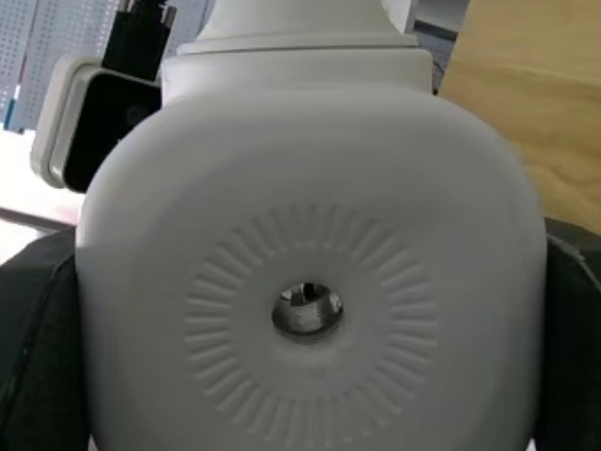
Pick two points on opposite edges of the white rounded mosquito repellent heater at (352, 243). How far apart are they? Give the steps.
True size ≈ 5.5 cm
Opposite edges: (78, 243), (543, 243)
Size in the image = 543 - 78 = 465 px
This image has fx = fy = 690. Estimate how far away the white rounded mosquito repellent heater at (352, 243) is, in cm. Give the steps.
Distance from the camera = focal length × true size / size in the image = 690 × 5.5 / 465 = 8.2 cm
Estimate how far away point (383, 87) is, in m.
0.082
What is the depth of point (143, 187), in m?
0.079
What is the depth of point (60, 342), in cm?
7.5
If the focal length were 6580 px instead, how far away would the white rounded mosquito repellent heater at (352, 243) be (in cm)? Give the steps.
Distance from the camera = focal length × true size / size in the image = 6580 × 5.5 / 465 = 77.8 cm
